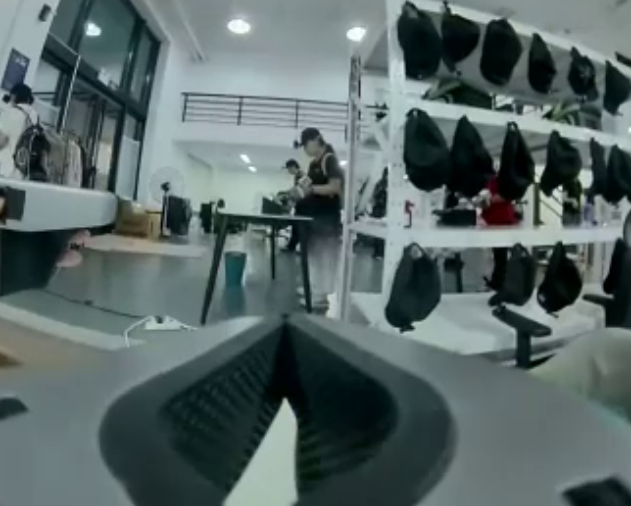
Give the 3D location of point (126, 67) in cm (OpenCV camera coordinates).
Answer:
(-375.7, -343.7, 430.4)

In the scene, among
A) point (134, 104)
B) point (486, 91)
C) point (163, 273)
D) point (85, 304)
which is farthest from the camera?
point (134, 104)

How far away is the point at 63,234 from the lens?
0.545ft

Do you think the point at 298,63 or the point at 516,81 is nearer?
the point at 516,81

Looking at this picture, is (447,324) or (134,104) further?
(134,104)

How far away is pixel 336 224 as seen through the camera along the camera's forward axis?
2.408m

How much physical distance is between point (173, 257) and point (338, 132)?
14.659 ft

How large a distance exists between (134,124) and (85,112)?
1655 millimetres

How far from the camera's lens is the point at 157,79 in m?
5.201

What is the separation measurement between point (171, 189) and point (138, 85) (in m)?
2.418

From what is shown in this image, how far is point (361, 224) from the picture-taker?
1.288 m

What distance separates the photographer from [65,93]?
9.646 ft

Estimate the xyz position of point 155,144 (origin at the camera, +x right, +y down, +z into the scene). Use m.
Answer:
(-3.416, -2.171, 5.415)

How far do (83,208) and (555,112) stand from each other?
6.013 ft

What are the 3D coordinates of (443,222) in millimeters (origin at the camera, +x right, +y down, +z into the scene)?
(575, -117, 1279)

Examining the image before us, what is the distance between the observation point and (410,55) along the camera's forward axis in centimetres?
80.8

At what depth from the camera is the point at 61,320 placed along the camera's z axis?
1.514 m

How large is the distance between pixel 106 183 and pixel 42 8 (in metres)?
3.298

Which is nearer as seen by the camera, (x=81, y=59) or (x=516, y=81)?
(x=516, y=81)

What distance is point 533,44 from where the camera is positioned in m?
0.830

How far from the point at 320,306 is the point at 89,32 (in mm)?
5238

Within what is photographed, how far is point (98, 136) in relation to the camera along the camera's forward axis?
3.935 metres

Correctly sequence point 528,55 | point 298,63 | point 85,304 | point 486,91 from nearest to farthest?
point 528,55 < point 486,91 < point 85,304 < point 298,63
